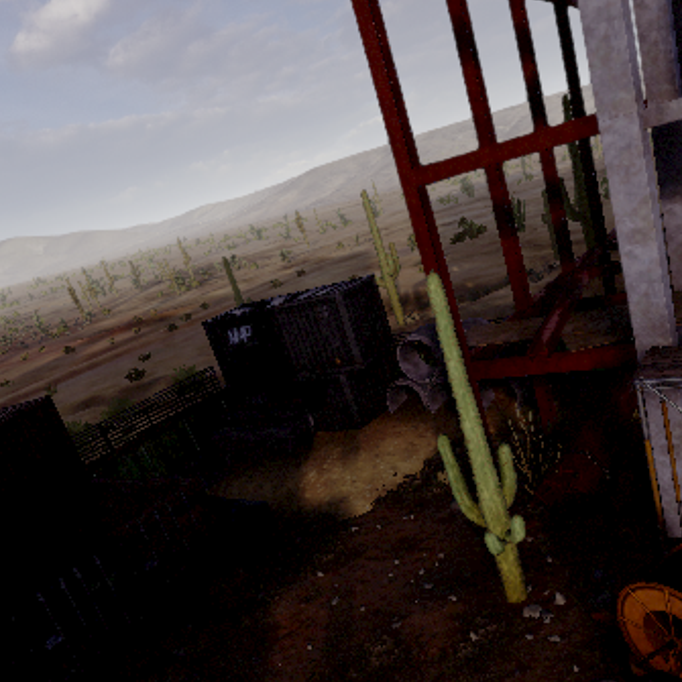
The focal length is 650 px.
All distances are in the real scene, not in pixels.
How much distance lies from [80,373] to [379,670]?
236 ft

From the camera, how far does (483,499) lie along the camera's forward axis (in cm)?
1113

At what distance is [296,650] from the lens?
12386 mm

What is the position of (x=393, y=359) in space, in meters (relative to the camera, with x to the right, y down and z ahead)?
(2.08, 0.81, 24.26)

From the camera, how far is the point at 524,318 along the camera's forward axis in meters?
16.6

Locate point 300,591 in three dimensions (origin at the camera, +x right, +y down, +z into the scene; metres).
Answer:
(-0.86, 5.63, 14.11)

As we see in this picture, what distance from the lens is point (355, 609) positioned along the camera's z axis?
514 inches

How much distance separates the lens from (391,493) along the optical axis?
17276 millimetres

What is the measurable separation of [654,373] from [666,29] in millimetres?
7458

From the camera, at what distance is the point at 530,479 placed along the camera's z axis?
15.1m

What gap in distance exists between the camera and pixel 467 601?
11820 millimetres

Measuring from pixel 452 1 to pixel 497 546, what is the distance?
11.9 m

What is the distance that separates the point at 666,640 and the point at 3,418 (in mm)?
15950

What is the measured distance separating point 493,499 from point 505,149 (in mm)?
6124

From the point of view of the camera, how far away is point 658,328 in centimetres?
1084

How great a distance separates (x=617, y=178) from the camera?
10.5m

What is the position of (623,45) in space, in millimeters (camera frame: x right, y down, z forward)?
(4288, -4352, 9945)

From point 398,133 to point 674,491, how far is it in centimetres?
848
